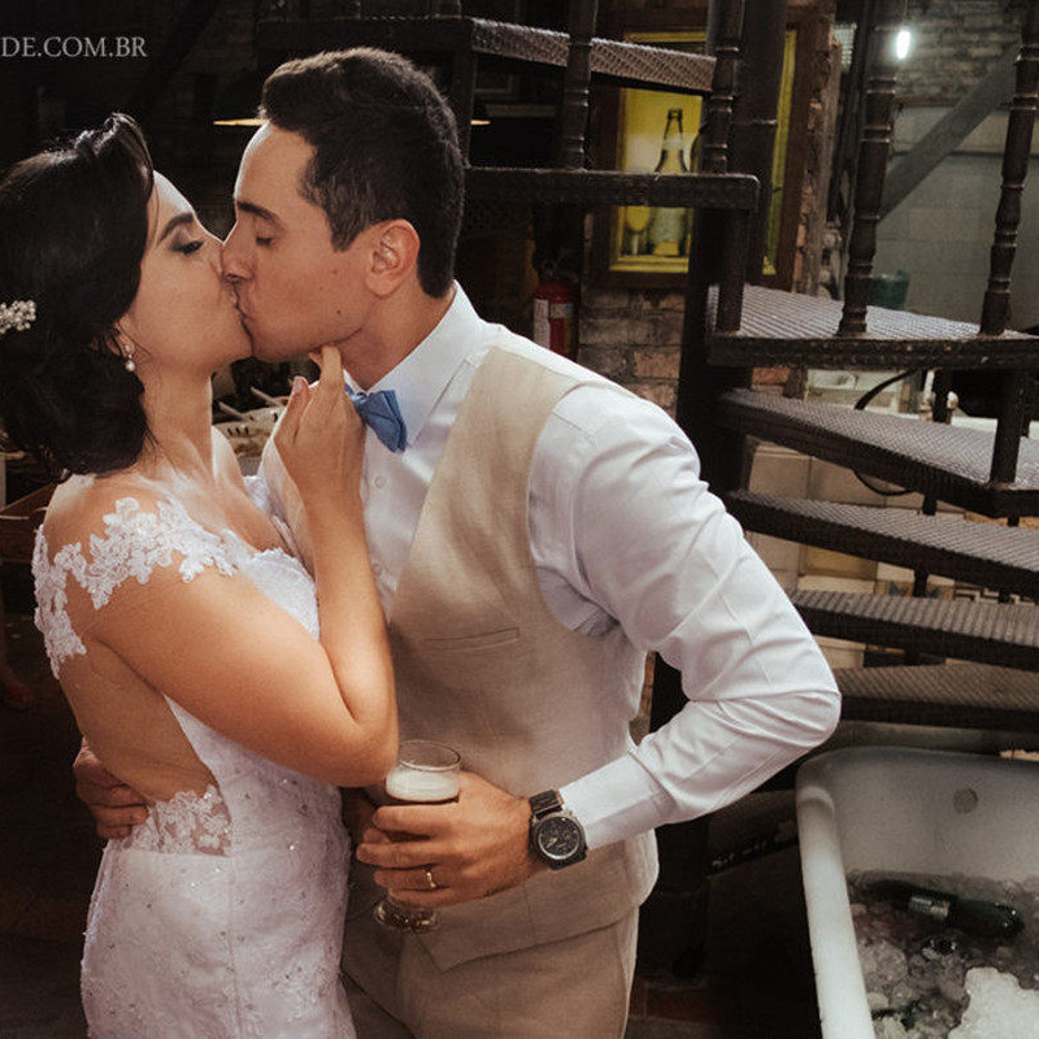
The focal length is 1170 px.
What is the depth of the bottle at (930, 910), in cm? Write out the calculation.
Opposite edges: (857, 889), (1023, 927)
Physical size ≈ 30.4 cm
Size in pixels = √((1023 - 857)² + (927 - 889)²) = 170 px
Distance = focal length · physical size / size in pixels = 1170 · 30.4 / 170 = 209.2 cm
